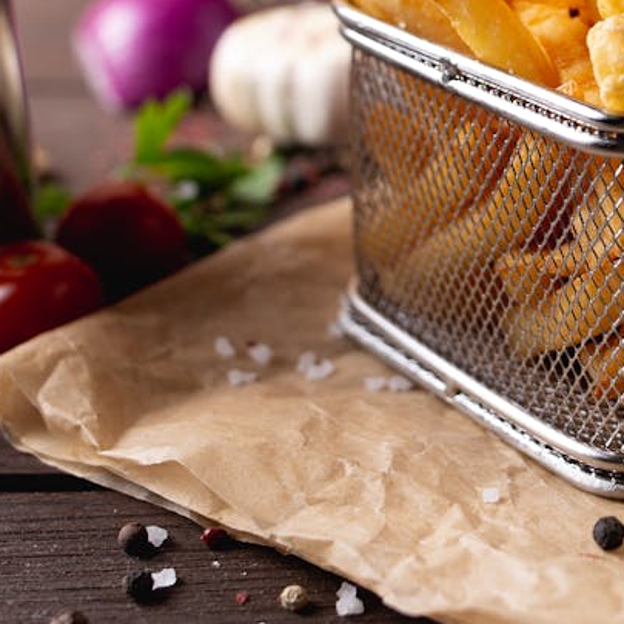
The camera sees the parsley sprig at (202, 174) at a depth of 21.4 in.
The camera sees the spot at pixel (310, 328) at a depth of 18.8 in.
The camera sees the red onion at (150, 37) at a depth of 24.0 in.
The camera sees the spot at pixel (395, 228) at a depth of 18.1 in.
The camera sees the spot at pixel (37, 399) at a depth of 17.3 in.
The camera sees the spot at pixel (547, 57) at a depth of 16.7 in.
